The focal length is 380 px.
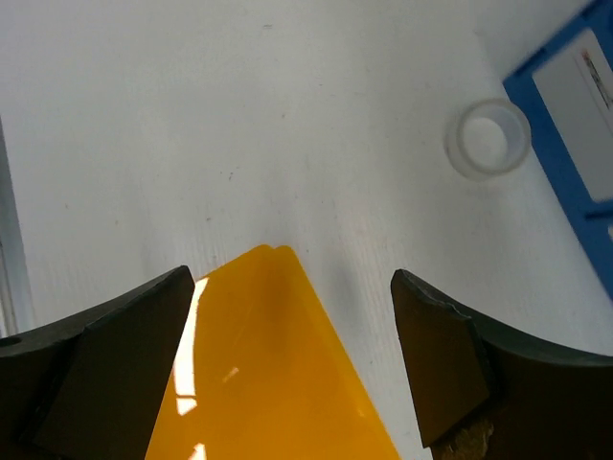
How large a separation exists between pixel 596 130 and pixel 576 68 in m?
0.036

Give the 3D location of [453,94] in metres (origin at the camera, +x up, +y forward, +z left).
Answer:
(0.100, 0.263, -0.103)

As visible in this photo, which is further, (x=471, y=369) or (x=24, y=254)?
(x=24, y=254)

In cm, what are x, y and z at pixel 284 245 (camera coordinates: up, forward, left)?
(-0.7, 25.9, 1.5)

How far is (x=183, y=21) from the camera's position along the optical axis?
27.0 cm

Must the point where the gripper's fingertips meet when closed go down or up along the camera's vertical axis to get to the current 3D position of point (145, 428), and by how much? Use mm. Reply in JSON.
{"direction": "down", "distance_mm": 40}

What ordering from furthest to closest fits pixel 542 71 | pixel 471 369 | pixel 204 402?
pixel 204 402 → pixel 542 71 → pixel 471 369

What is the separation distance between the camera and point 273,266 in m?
0.258

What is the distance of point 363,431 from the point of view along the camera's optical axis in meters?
0.250

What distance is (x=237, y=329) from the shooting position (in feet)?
0.840

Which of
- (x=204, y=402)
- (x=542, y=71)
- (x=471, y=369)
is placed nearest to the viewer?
(x=471, y=369)

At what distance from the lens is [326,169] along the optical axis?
26.2 centimetres

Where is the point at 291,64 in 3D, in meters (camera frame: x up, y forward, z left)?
(0.122, 0.266, 0.011)

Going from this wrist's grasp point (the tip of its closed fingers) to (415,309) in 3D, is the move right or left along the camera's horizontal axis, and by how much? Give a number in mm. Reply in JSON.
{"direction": "right", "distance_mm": 41}

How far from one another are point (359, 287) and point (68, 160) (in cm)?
22.5

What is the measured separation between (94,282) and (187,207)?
0.275ft

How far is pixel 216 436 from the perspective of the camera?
25.1 cm

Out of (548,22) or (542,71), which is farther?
(548,22)

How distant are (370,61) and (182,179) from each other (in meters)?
0.157

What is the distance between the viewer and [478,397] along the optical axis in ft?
0.254

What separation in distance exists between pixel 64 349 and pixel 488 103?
0.264 m

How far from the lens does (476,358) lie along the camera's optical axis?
0.256ft

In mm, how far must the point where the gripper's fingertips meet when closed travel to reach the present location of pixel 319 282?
110

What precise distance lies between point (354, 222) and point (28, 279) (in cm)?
23.5

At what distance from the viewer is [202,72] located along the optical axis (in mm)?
267

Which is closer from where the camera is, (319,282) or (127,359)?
(127,359)

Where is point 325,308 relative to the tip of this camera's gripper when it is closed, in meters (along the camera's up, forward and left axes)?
(-0.033, 0.107, -0.019)
